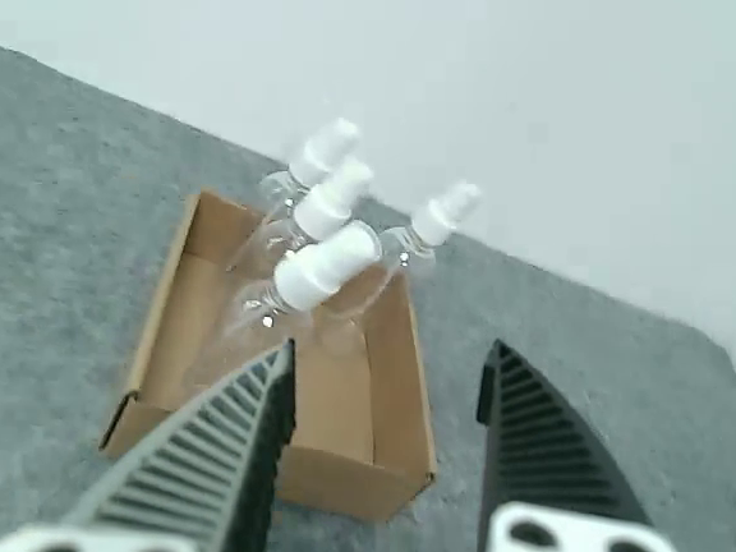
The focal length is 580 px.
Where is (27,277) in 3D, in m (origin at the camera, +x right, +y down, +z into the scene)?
(-0.173, 0.001, 0.293)

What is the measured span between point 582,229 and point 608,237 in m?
0.034

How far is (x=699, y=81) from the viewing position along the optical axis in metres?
0.505

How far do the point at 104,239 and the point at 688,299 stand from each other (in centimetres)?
65.7

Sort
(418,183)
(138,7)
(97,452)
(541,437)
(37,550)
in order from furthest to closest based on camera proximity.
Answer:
(418,183) > (138,7) > (97,452) > (541,437) > (37,550)

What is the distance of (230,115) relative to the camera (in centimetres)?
49.9

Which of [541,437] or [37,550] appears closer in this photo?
[37,550]

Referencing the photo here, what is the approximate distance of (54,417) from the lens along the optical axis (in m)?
0.256

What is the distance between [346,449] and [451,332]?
0.141 meters

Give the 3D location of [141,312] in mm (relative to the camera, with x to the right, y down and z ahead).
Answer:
(-122, 20, 311)

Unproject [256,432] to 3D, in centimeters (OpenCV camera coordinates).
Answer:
(-1.9, 2.6, 9.7)

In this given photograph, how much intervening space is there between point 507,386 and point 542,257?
21.80 inches

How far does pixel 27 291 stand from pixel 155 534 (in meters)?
0.258

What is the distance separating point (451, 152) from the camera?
21.41 inches

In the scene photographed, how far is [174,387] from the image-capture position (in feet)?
0.959

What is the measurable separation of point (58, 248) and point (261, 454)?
0.266 meters

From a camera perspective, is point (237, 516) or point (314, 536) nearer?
point (237, 516)

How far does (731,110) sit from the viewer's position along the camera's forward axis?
526 mm

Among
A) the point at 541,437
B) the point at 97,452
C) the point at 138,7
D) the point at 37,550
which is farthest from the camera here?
the point at 138,7

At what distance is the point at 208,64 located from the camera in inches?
18.52

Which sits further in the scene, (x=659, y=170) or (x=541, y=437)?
(x=659, y=170)

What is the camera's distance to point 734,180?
0.580 metres

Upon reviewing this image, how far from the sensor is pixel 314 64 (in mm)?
477
